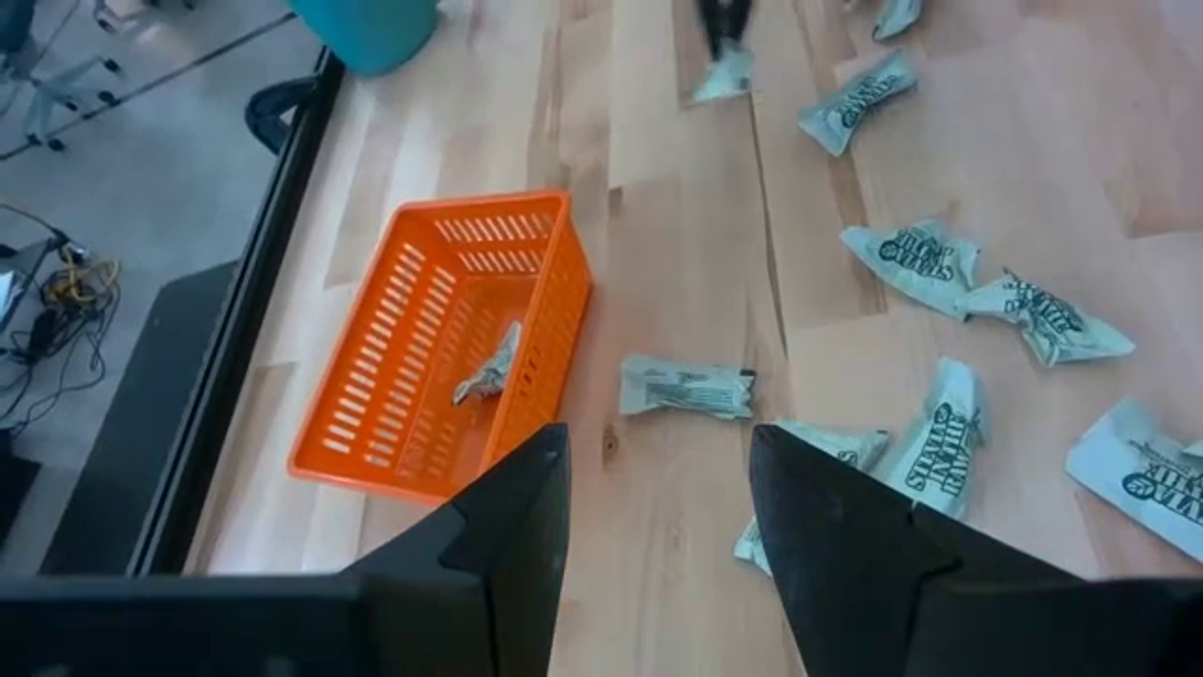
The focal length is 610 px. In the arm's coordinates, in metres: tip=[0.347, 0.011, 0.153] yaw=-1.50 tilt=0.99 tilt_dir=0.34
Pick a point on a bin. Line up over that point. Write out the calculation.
Bin: at (442, 348)
Spot straight below the gripper: (788, 603)
Offset right in the image ≈ -0.166 m
Offset up in the image ≈ 0.144 m
Image right, in the arm's axes = (cos(yaw), sin(yaw)) = (cos(-1.50), sin(-1.50)) = (0.071, -0.997)
Image up, in the arm's axes = (-sin(yaw), cos(yaw)) = (0.997, 0.071)
Move = offset right × image right + offset up × image up = -0.166 × (0.071, -0.997) + 0.144 × (0.997, 0.071) = (0.132, 0.176) m
Target = tip + move = (0.347, 0.011) + (0.132, 0.176) = (0.479, 0.187) m
Length of the move = √(0.132² + 0.176²) = 0.220 m
Lined up before the move (within 0.02 m)? 0.220 ≥ 0.02, so no
